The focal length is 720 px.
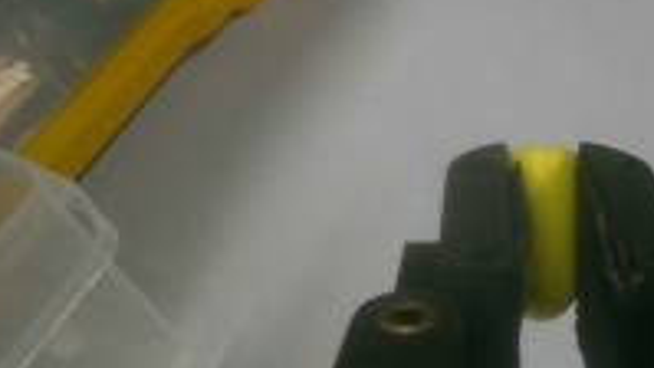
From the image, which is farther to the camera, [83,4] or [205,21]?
[205,21]

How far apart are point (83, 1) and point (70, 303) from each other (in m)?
0.147

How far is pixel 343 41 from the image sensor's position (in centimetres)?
29.2

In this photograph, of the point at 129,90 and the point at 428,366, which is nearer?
the point at 428,366

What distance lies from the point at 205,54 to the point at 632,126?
6.69 inches

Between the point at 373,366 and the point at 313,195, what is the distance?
188 millimetres

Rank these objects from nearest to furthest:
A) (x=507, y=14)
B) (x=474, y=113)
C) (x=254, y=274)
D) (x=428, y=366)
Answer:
(x=428, y=366) < (x=254, y=274) < (x=474, y=113) < (x=507, y=14)

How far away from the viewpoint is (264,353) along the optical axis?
0.735 feet

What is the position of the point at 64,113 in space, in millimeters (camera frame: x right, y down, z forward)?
(-86, -24, 260)

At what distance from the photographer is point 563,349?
206mm

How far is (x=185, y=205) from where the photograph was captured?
0.852 feet

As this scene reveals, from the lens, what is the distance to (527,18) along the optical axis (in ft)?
0.930

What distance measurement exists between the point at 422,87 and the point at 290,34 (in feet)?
0.203

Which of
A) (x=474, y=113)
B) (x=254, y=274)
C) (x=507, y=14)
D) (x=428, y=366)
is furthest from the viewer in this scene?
(x=507, y=14)

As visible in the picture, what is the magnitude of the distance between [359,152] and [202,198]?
0.185ft

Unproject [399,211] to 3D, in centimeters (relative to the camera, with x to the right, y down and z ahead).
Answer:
(2.5, 0.9, 24.3)

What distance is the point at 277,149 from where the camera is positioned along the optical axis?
266 mm

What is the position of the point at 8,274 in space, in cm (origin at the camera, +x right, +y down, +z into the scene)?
(-5.2, 1.5, 13.2)

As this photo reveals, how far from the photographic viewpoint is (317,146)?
0.264m

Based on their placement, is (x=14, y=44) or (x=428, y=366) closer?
(x=428, y=366)

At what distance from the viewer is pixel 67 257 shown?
0.139 meters

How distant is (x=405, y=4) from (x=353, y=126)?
0.220ft

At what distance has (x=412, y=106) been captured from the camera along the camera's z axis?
0.267 metres
